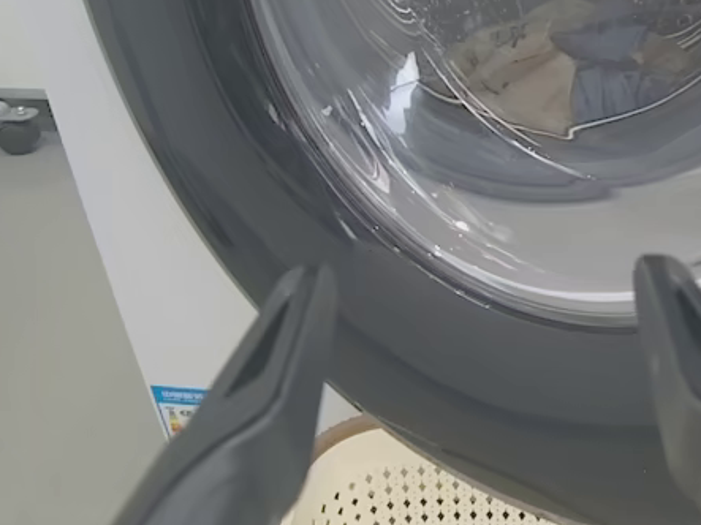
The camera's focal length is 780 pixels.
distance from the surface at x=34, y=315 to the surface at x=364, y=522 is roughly 0.517 metres
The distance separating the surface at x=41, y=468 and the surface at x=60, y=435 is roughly 0.037 metres.
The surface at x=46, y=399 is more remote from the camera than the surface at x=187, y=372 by 0.216 metres.
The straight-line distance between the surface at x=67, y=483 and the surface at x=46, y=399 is 0.117 metres.
